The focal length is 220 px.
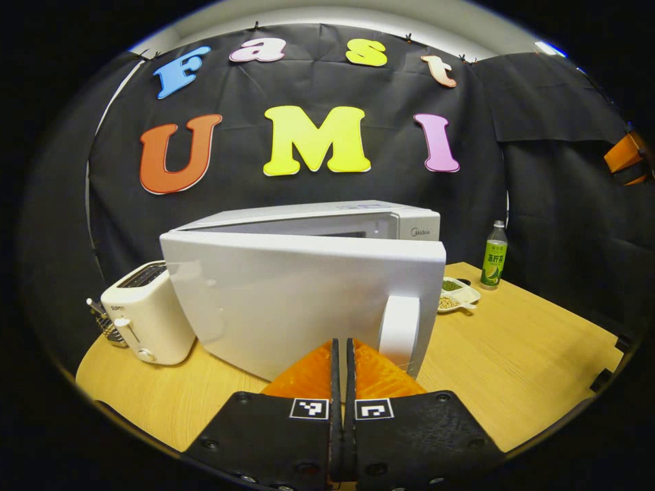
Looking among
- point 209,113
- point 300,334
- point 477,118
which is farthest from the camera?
point 477,118

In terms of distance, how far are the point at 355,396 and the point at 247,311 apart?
0.146m

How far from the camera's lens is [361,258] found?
0.136 metres

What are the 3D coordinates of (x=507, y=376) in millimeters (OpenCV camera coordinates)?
(258, 222, 177)

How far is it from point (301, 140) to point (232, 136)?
22.0 centimetres

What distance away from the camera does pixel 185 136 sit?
0.498m

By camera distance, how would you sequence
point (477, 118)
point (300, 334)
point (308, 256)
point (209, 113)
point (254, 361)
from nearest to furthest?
point (308, 256)
point (300, 334)
point (254, 361)
point (209, 113)
point (477, 118)

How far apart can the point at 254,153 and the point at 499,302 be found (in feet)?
2.678

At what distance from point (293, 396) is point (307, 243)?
11.0 centimetres

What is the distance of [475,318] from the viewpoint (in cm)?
34.9

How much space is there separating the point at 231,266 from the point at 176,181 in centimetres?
56.8

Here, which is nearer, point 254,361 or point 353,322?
point 353,322

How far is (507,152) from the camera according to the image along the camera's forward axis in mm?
645

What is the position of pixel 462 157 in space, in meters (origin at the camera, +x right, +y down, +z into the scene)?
(0.528, -0.410, 0.685)

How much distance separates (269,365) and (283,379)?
16.1cm

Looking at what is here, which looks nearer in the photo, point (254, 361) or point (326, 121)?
point (254, 361)

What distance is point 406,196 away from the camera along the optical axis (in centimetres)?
68.9

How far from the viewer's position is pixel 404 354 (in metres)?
0.113

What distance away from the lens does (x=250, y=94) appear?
0.523 metres

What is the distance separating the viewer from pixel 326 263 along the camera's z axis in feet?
0.472

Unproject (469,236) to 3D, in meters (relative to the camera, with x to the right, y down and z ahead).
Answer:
(0.585, -0.043, 0.763)

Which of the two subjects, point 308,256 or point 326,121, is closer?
point 308,256

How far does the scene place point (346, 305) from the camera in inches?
5.90
